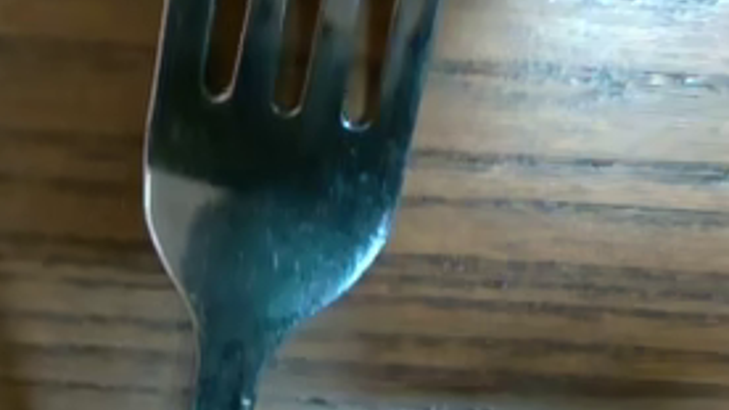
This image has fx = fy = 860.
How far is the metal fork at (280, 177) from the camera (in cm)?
8.1
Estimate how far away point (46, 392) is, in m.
0.092
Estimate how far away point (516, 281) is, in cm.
8.7
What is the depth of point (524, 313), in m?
0.088
